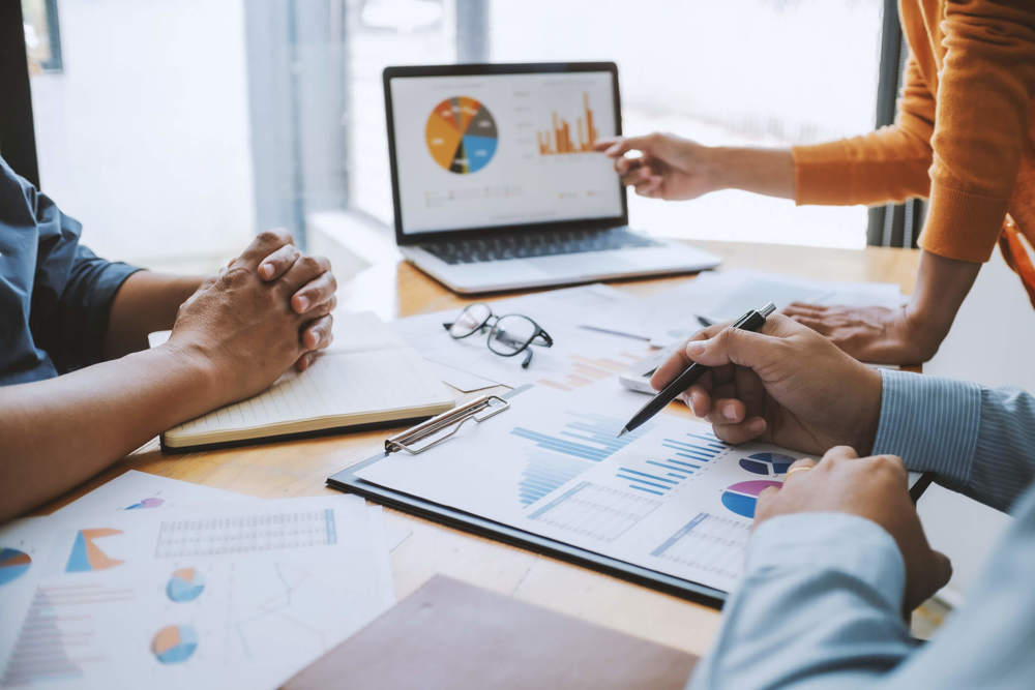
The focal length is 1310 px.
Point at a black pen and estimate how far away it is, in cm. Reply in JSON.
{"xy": [692, 372], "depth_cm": 82.1}
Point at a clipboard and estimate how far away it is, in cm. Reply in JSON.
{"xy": [505, 532], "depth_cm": 70.8}
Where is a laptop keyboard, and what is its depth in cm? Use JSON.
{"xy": [536, 244], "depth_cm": 127.0}
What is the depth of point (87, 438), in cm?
74.6
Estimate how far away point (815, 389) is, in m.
0.804
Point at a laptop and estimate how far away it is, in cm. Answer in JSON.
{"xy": [514, 177], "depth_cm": 129.0}
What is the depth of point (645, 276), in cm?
121.7
